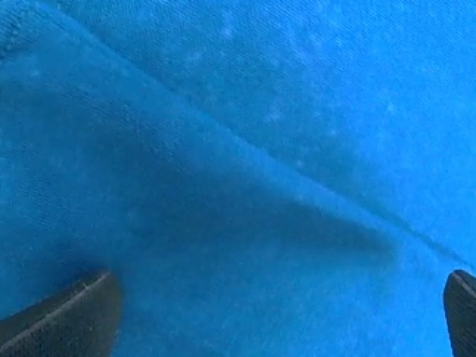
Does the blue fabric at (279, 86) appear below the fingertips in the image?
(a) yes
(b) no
b
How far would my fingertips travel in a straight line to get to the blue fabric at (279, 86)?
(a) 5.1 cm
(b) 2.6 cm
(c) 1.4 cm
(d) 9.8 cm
a
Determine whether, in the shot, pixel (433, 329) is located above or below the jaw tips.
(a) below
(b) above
a
